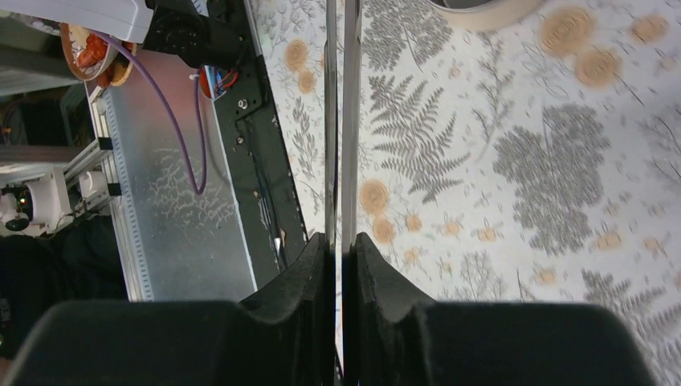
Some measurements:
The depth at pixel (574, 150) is twenty-nine centimetres.
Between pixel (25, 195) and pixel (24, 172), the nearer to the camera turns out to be pixel (25, 195).
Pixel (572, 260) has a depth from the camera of thirty centimetres.
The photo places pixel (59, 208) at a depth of eighty-nine centimetres.
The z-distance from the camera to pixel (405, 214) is thirty-nine centimetres.
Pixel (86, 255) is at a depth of ninety-three centimetres.
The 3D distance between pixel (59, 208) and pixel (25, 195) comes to eight centimetres.
